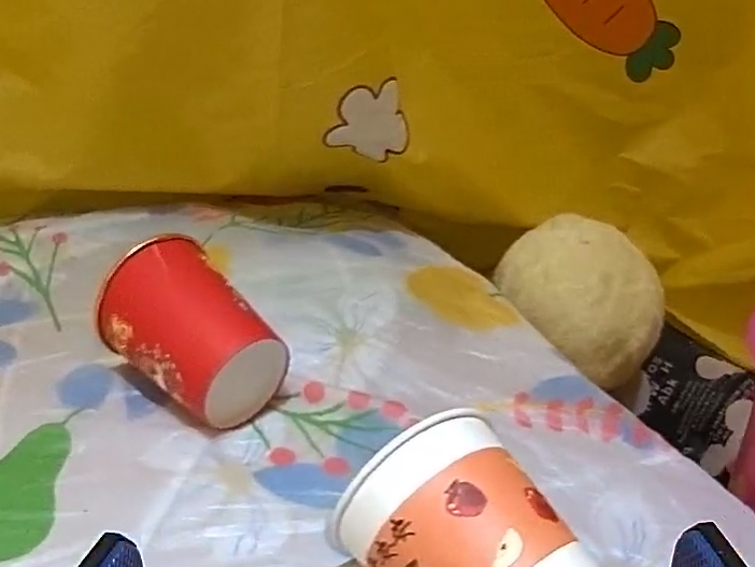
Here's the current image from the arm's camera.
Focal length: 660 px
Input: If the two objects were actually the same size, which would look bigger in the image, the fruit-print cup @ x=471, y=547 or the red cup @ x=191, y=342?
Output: the fruit-print cup
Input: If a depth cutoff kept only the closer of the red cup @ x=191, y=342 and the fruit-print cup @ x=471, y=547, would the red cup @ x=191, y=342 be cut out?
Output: yes
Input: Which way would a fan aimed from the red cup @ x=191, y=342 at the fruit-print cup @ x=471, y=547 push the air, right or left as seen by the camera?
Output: right
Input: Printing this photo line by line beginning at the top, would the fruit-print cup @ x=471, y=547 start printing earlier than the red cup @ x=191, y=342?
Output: no
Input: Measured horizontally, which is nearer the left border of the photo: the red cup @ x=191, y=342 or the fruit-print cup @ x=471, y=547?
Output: the red cup
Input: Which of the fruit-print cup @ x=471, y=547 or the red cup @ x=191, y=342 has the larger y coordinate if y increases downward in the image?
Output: the fruit-print cup
